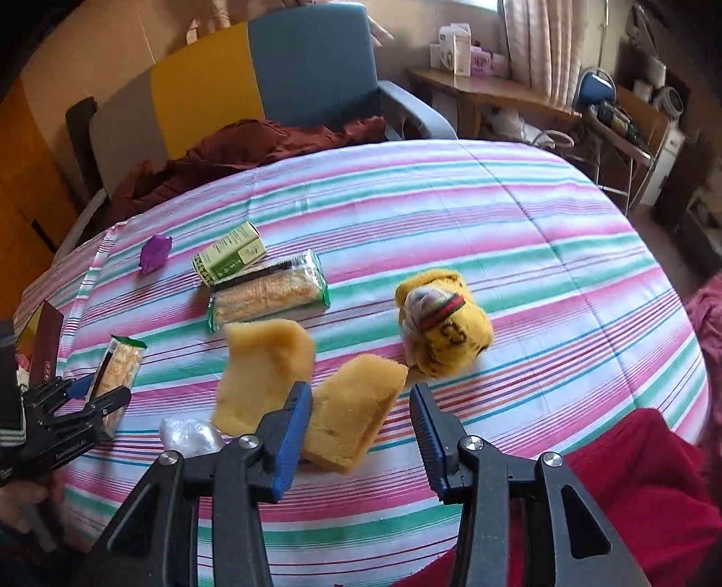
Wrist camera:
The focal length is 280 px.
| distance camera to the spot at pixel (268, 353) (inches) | 6 |
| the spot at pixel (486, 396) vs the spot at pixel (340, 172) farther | spot at pixel (340, 172) |
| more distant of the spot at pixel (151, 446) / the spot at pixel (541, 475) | spot at pixel (151, 446) |
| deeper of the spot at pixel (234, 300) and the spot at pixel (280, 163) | spot at pixel (280, 163) |
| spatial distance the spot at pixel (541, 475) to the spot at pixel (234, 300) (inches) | 9 |
